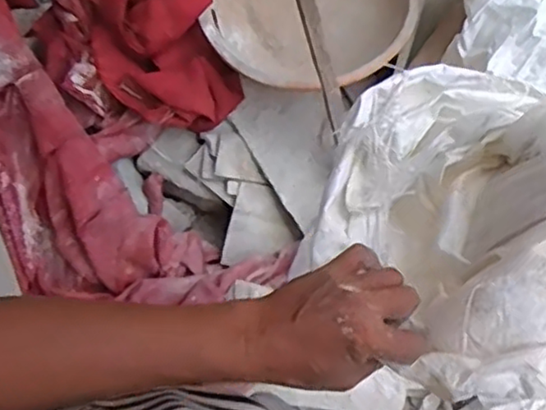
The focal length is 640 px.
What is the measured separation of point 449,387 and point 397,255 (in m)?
0.133

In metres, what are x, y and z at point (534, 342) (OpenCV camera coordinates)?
(0.192, 0.100, 0.466)

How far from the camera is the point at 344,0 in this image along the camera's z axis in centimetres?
136.1

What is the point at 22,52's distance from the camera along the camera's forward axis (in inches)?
47.51

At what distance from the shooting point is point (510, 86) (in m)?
0.592

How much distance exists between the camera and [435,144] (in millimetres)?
562

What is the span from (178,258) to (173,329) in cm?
84.2

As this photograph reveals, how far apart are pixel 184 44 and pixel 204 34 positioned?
4.3 cm

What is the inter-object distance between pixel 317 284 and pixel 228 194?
2.787 ft

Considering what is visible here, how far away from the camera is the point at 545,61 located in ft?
3.340

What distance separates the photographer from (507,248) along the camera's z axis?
1.512ft

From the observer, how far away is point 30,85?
1239 millimetres

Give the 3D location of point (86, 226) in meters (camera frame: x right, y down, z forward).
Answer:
(-0.334, 0.031, 1.280)

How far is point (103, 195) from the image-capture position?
128.2 centimetres

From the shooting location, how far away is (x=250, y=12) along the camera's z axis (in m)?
1.311

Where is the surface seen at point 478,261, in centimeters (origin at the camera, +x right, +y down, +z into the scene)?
(15.6, 4.3, 48.3)
